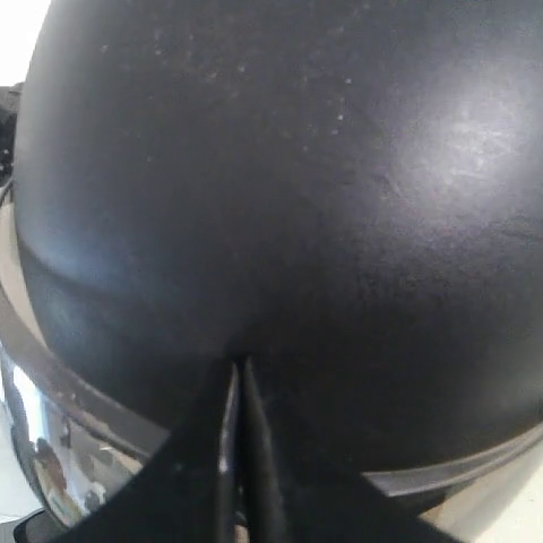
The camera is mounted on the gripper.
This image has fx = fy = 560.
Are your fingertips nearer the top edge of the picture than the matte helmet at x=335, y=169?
no
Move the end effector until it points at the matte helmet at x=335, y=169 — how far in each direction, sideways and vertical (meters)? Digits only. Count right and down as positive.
0.019, -0.048
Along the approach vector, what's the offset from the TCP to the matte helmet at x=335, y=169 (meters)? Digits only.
0.006
